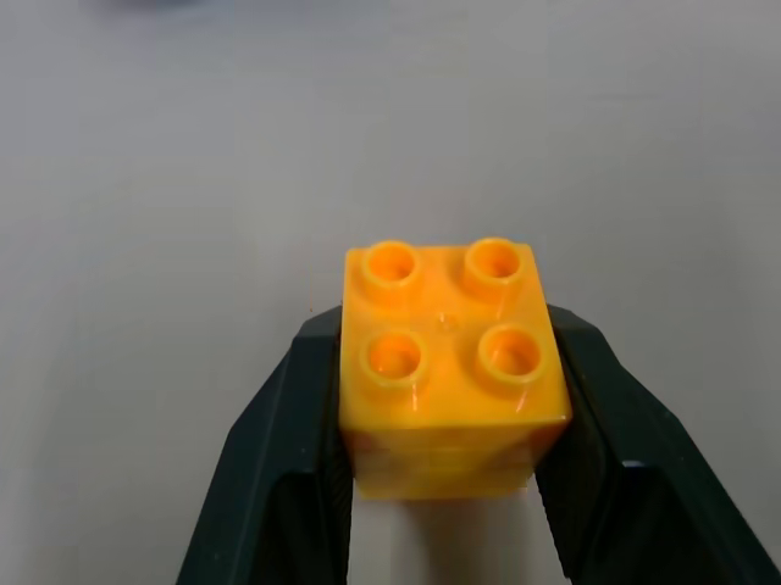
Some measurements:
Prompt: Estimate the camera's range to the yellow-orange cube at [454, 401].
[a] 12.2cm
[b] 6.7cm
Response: b

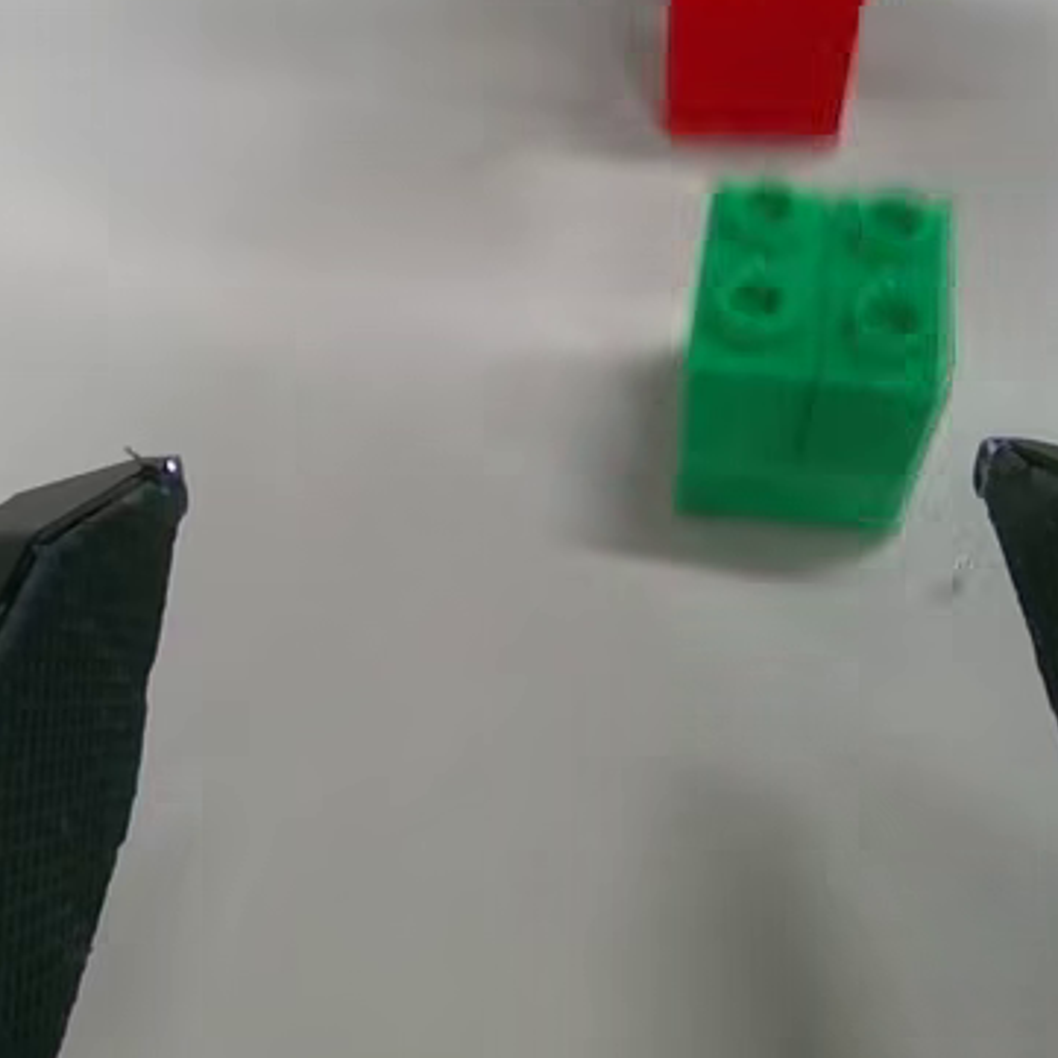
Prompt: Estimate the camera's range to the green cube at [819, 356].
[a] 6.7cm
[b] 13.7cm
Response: b

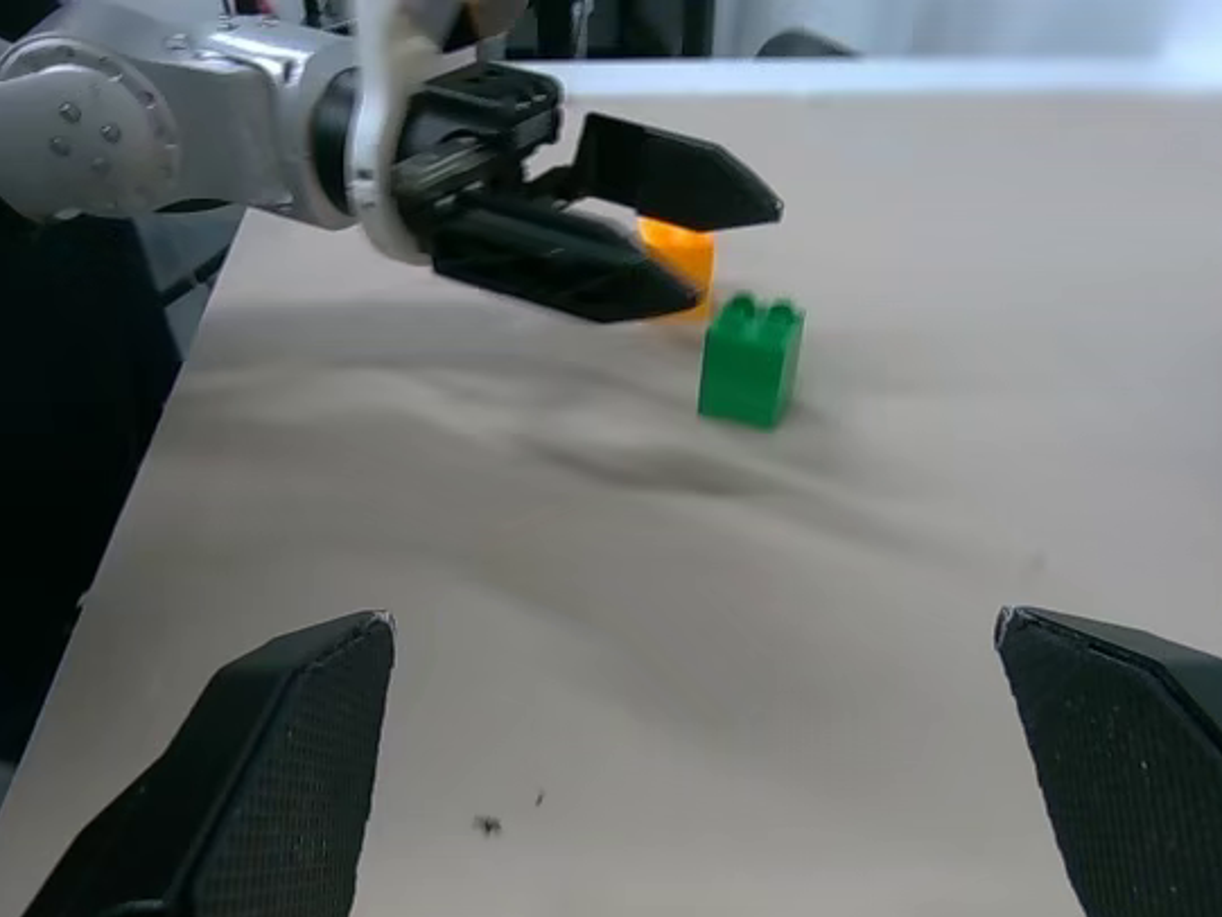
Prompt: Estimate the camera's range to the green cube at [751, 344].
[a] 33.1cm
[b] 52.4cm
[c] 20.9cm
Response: a

